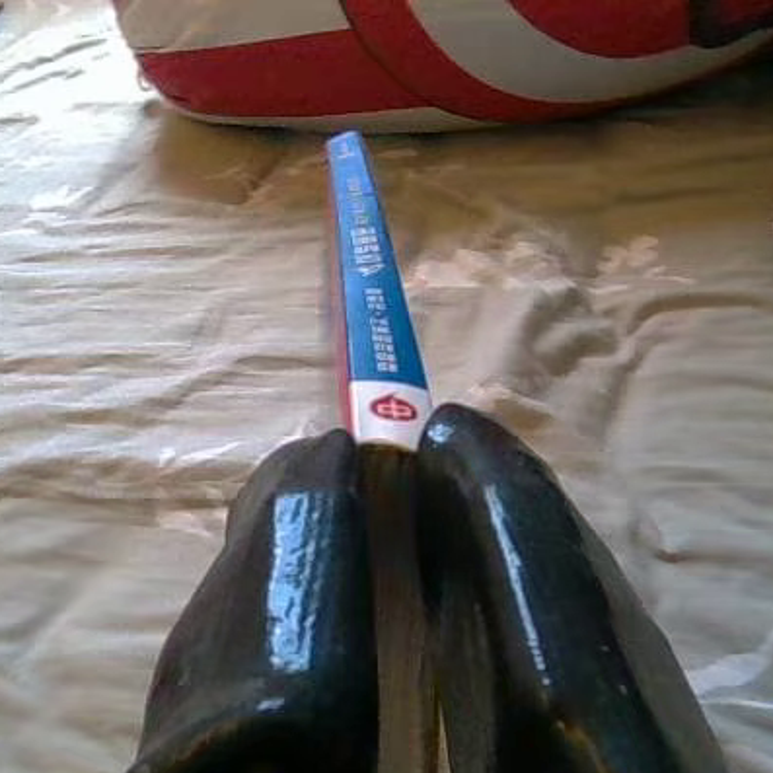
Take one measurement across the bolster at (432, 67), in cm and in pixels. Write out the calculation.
Real span ≈ 51.2 cm
Opposite edges: (139, 67), (727, 67)
Span in pixels = 727 - 139 = 588 px
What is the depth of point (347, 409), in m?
0.10
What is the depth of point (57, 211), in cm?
69.0
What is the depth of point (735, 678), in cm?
31.5
